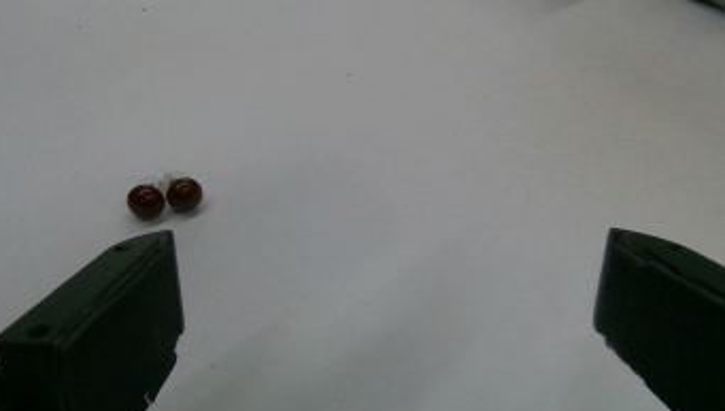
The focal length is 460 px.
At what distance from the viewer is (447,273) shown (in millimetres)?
154

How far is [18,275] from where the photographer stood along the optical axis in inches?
5.05

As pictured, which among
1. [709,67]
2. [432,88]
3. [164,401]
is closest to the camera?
[164,401]

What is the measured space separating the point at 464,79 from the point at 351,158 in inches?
3.39

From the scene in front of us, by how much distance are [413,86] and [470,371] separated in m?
0.138

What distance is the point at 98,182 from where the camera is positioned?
0.511 ft

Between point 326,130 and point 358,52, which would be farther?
point 358,52

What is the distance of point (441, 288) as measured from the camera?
14.9cm

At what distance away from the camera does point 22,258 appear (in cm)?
13.2

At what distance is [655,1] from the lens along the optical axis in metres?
0.339

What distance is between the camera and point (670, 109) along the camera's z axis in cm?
24.4

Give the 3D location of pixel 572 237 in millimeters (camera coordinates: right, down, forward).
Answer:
(77, 12, 173)

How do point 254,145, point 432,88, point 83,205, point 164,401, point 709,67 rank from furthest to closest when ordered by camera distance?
1. point 709,67
2. point 432,88
3. point 254,145
4. point 83,205
5. point 164,401

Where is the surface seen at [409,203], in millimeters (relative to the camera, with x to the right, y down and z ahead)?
(17, -1, 172)

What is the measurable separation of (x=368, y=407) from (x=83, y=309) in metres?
0.083

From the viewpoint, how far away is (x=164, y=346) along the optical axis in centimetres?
7.6

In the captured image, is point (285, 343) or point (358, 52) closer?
point (285, 343)

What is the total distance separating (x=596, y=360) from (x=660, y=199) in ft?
0.297

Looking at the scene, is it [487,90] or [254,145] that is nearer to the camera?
[254,145]

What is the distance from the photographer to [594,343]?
0.144 metres

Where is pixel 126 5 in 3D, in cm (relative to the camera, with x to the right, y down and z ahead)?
(-12.2, -10.3, 23.4)

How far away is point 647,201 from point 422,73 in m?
0.114

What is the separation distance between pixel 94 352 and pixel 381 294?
9.6cm
